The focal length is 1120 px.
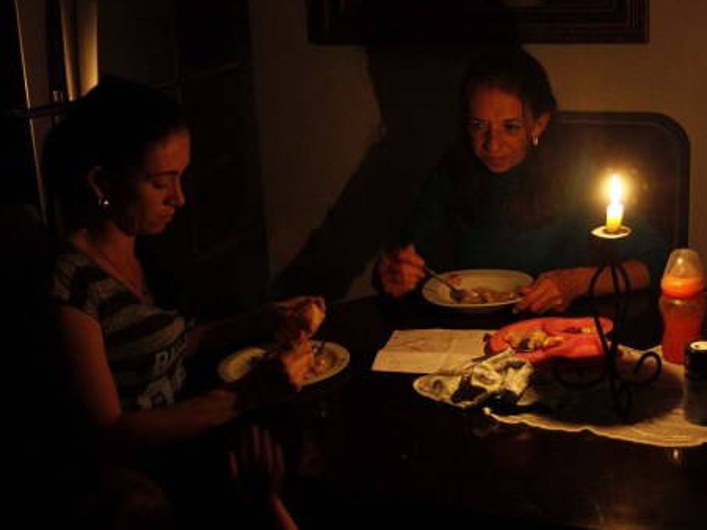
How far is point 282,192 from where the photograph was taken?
12.7 ft

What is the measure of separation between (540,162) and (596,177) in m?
0.15

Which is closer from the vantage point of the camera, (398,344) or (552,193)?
(398,344)

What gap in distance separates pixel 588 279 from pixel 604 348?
1.66 feet

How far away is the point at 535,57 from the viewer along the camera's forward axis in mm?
3340

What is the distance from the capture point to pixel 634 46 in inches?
127

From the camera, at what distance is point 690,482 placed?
5.19ft

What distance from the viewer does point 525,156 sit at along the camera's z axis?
2.76m

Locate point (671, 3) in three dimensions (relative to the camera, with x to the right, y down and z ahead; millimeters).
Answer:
(898, -737, 3144)

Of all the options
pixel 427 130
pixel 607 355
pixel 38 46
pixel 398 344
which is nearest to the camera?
pixel 607 355

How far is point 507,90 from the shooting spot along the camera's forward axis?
2.63 m

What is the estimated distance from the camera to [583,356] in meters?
1.96

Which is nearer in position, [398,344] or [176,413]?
[176,413]

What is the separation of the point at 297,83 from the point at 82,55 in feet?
3.68

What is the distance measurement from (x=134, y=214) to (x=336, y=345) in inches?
17.6

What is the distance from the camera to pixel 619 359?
198 cm

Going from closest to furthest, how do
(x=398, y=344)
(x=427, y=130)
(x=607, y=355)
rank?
1. (x=607, y=355)
2. (x=398, y=344)
3. (x=427, y=130)

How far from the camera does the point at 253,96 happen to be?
3769 millimetres

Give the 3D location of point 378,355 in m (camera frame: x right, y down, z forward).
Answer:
(0.05, 0.17, 2.11)

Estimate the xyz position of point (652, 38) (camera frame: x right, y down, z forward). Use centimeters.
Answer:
(86, -65, 319)

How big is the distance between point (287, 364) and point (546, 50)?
1818 millimetres

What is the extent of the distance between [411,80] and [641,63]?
73cm
